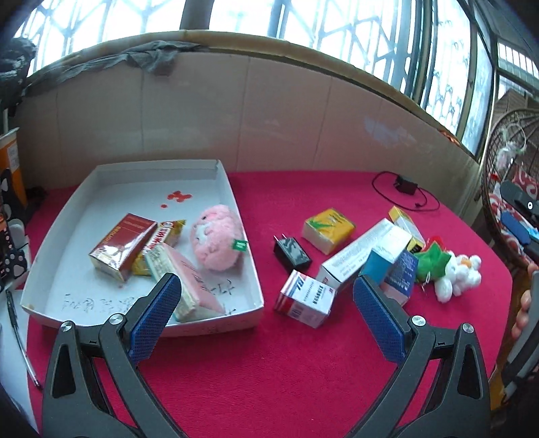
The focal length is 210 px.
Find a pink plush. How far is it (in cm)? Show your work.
Location: (218, 227)
Endpoints: (192, 246), (241, 231)
Size in pixels = sqrt((241 - 192)**2 + (246 - 231)**2) = 51 px
Real size ~ 5.4 cm
Distance = focal length * real size / size in pixels = 210 * 5.4 / 51 = 22.2 cm
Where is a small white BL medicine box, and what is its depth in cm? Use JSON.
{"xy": [304, 298], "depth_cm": 17.7}
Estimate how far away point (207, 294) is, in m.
0.16
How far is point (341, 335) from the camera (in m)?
0.18
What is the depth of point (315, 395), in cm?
12.7
